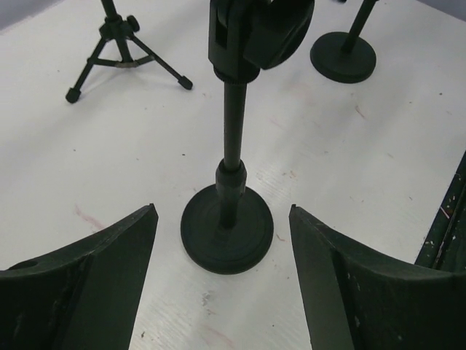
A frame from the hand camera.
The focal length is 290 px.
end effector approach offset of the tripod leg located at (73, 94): 27.2 cm.
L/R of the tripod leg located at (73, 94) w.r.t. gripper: Left.
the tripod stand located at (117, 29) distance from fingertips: 34.6 cm.
